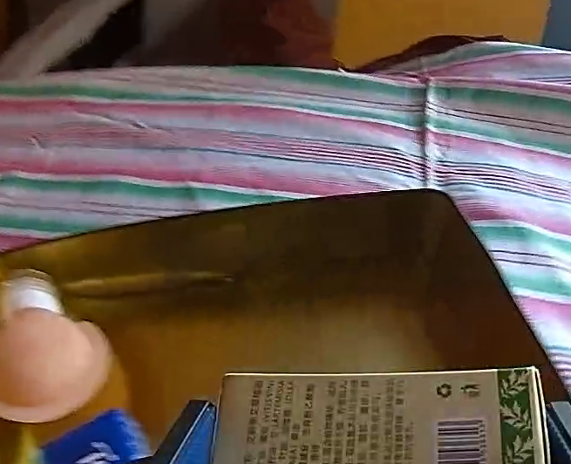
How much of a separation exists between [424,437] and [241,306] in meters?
0.221

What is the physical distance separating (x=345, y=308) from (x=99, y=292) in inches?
5.83

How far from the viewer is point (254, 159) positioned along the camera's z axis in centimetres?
41.5

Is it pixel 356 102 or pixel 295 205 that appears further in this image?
pixel 356 102

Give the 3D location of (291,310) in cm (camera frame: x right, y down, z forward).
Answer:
(0.3, 4.5, 30.7)

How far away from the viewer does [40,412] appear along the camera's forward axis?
225 mm

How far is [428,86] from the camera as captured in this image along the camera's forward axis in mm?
482

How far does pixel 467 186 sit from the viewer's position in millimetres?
392

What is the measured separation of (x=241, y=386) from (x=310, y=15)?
33.16 inches

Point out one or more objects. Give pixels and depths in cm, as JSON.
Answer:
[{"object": "pale green carton", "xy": [385, 437], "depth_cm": 9.6}, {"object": "peach cap", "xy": [41, 365], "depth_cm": 23.6}, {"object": "blue tissue pack", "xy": [93, 453], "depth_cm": 21.0}, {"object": "open gold tin", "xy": [459, 256], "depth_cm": 28.2}]

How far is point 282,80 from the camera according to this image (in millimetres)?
497

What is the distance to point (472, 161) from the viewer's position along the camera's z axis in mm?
416

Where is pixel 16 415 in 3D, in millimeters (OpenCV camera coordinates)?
(-130, 82, 221)

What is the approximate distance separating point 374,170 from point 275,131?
9.3cm

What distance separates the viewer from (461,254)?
280 mm

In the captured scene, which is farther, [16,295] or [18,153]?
[18,153]

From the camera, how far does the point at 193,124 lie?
451 mm

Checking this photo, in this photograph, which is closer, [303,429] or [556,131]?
[303,429]
